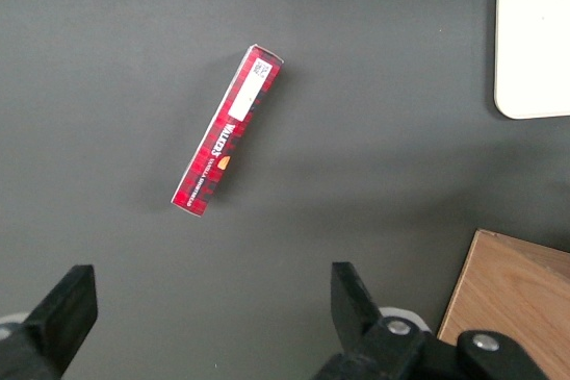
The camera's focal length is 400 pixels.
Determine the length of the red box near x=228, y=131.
close to 8.6 inches
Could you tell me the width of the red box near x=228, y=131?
Roughly 1.6 inches.
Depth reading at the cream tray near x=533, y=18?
The depth is 21.6 inches.
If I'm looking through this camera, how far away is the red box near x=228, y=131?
That's 19.0 inches.
